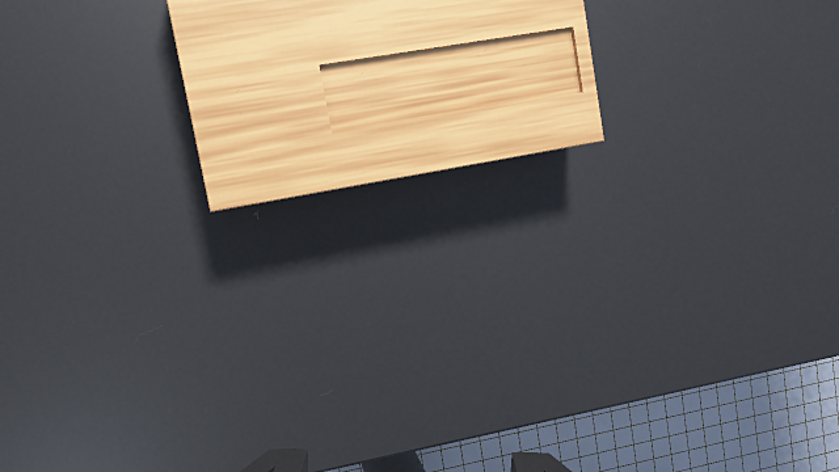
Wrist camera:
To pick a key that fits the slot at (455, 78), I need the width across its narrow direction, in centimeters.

roughly 3 centimetres

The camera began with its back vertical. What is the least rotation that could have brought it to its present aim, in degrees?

roughly 78 deg

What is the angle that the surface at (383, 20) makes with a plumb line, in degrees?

roughly 90 deg

